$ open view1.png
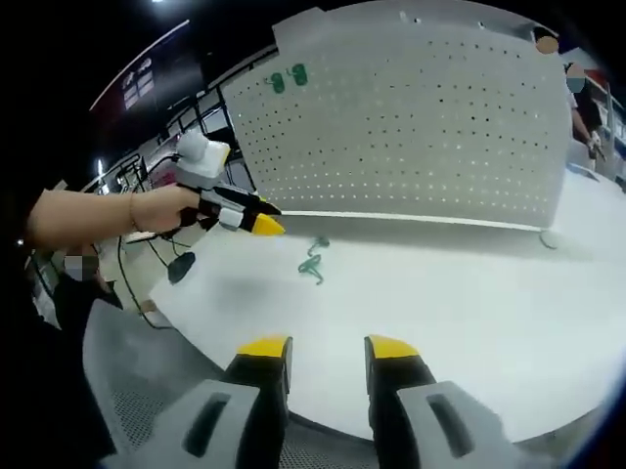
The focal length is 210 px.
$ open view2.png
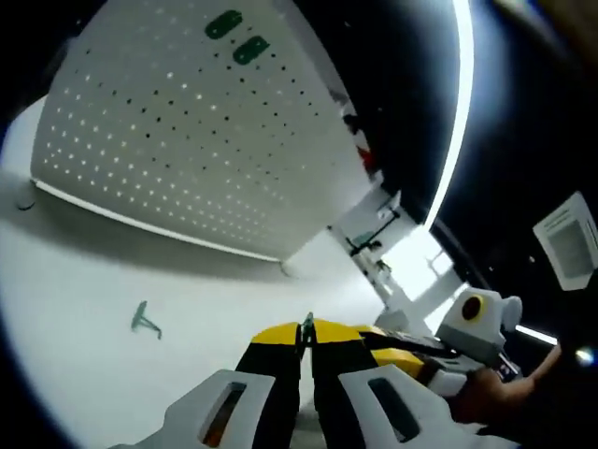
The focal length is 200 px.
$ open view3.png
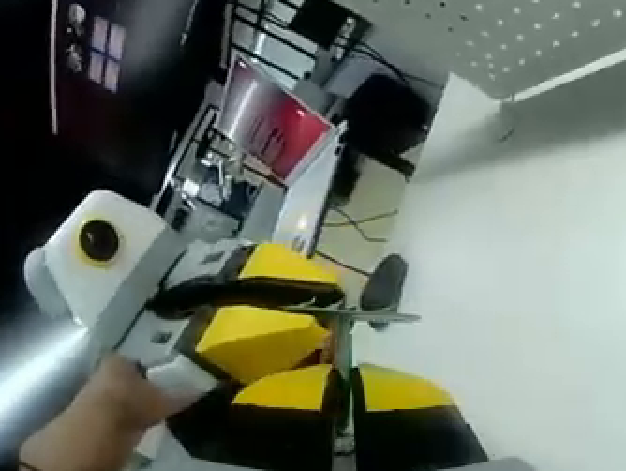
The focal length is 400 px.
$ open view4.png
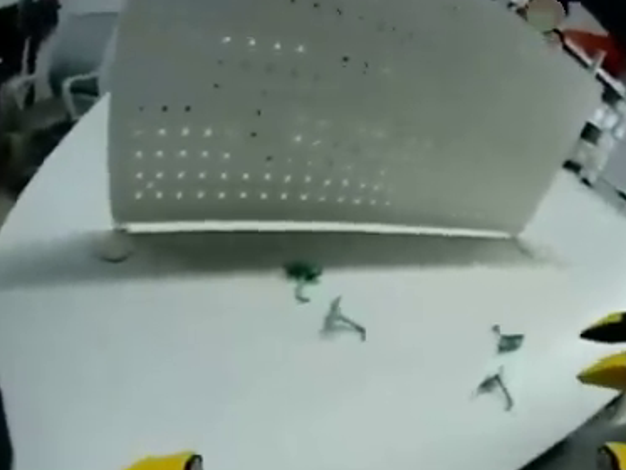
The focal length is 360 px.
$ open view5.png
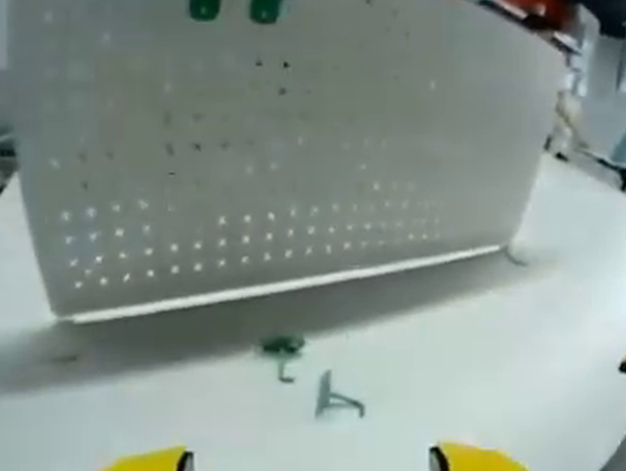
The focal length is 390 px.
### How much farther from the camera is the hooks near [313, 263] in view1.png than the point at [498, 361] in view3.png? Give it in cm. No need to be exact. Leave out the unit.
6

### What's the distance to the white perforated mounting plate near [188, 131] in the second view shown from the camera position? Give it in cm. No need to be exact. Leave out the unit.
21

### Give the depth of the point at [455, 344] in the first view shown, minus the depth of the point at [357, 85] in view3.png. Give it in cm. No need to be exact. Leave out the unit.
-253

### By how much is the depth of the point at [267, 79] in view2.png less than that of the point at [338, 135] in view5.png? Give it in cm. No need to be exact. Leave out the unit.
19

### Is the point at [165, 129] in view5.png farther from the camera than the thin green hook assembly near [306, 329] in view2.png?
yes

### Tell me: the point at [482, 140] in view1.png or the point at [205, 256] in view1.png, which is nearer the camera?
point at [482, 140] in view1.png

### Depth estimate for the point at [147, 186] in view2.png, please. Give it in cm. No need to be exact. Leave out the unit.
22

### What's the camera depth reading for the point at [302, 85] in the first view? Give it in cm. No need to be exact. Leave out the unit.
30

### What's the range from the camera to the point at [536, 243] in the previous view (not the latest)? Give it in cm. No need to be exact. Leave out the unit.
66

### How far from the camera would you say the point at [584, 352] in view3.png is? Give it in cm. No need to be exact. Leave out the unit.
22

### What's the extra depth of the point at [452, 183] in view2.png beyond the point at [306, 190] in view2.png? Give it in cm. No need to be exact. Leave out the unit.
246

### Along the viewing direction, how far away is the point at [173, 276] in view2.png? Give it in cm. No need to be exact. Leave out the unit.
27

